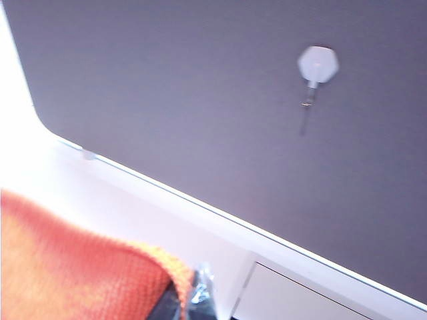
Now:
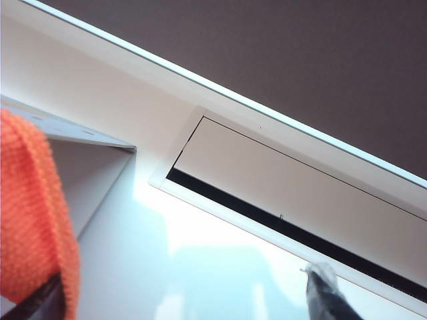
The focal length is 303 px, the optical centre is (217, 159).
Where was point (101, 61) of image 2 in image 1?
[169, 212]
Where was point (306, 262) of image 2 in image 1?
out of view
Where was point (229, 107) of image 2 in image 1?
[278, 251]
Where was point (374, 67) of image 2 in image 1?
[409, 227]
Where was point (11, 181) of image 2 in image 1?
out of view
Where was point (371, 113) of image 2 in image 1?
[416, 264]
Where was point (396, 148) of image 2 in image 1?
out of view
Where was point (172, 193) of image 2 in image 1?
out of view
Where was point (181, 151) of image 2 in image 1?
[238, 299]
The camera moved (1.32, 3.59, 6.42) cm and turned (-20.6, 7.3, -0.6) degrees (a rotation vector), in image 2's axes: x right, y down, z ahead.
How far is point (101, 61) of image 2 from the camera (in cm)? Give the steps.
Match in image 1: (169, 212)
Lens distortion: small
With the camera's turn undone = (169, 212) rotated by (20.6, -7.3, 0.6) degrees = (128, 101)
Parallax in y = 101 - 61 = 40 px
Pixels from centre = 101 - 159 = -58 px
Depth = (focal length * move down - pixels from centre * move ahead) / parallax = (303 * 3.59 - (-58) * 6.42) / 40 = (1087.77 - (-372.36)) / 40 = 1460.13 / 40 = 36.5 cm
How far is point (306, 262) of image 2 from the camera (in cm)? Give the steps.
Match in image 1: out of view, so can't triangulate
Depth by eye ≈ 28.9 cm
